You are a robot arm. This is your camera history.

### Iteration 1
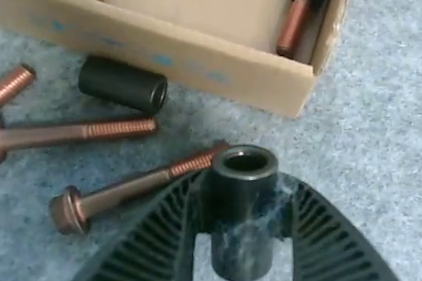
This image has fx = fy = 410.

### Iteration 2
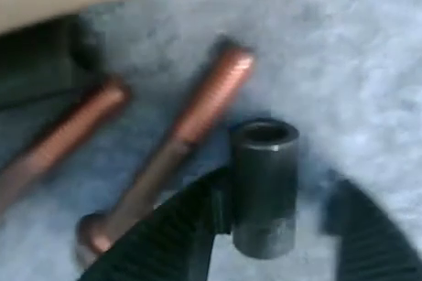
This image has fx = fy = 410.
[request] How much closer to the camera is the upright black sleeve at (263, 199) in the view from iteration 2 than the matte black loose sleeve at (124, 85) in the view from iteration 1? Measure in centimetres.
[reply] 7.6 cm
